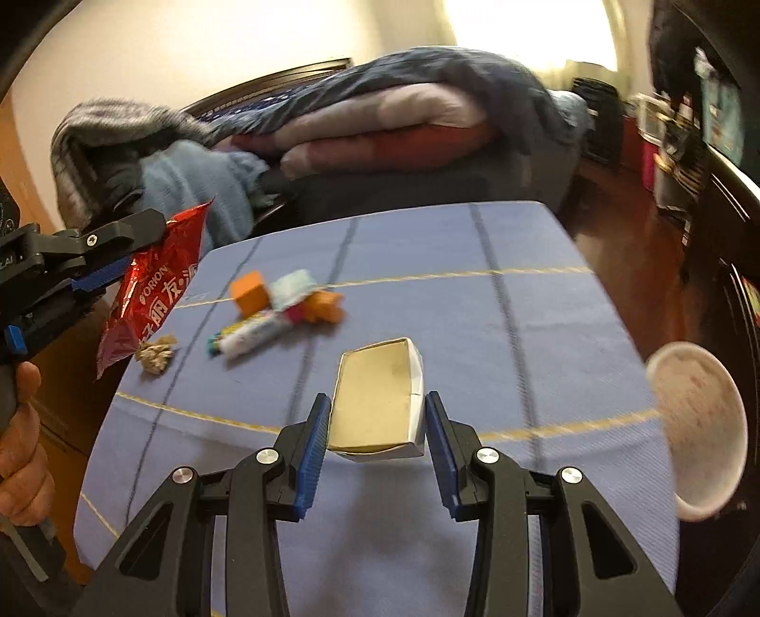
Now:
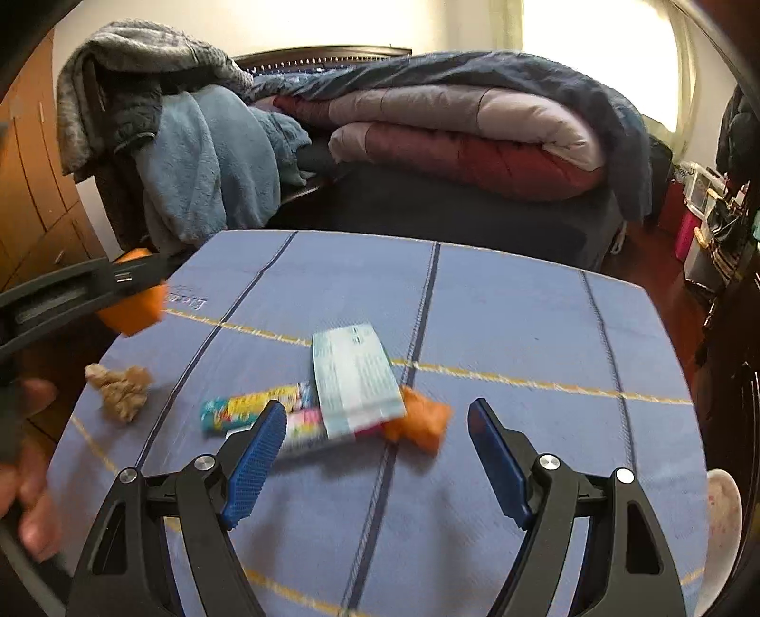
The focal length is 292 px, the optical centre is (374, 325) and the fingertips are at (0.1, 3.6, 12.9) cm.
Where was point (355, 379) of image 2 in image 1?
[293, 296]
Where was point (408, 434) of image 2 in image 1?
[317, 312]
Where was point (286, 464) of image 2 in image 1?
[259, 349]
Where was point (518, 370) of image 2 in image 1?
[402, 273]
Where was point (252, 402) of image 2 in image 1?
[238, 326]
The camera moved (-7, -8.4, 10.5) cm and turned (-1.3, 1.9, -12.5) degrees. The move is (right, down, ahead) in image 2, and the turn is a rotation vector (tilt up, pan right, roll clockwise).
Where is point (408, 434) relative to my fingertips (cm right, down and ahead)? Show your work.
Match in image 1: (317, 312)
Lens distortion: small
With the camera's turn undone = (317, 312) rotated by (1.3, -1.9, 12.5) degrees = (312, 292)
Parallax in y = 292 - 434 = -142 px
Pixels from centre = 292 - 325 = -33 px
Depth = (focal length × move down - pixels from centre × move ahead) / parallax = (292 × (-8.4) - (-33) × 10.5) / (-142) = (-2452.8 - (-346.5)) / (-142) = -2106.3 / (-142) = 14.8 cm
Right of the camera ≈ 1.8 cm
Down from the camera ≈ 5.8 cm
Offset = (right, down, depth) - fingertips = (1.8, 5.8, 14.8) - (0.1, 3.6, 12.9) = (1.7, 2.2, 1.9) cm
Would the fingertips close on that exact spot? no
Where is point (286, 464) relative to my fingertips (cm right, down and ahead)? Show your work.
Match in image 1: (259, 349)
Lens distortion: too large to triangulate
Estimated depth ≈ 14.9 cm
Right of the camera ≈ -5.1 cm
Down from the camera ≈ 8.0 cm
Offset = (right, down, depth) - fingertips = (-5.1, 8.0, 14.9) - (0.1, 3.6, 12.9) = (-5.2, 4.4, 2.0) cm
Would the fingertips close on that exact spot? no
